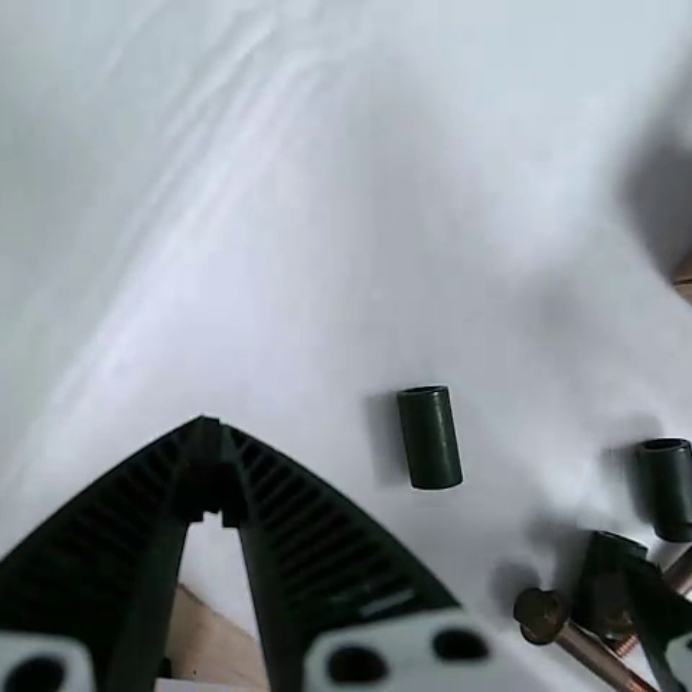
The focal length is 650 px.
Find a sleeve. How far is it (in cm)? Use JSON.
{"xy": [427, 437], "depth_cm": 22.2}
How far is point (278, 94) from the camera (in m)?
0.237
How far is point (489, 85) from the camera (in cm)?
24.4
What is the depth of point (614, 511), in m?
0.242
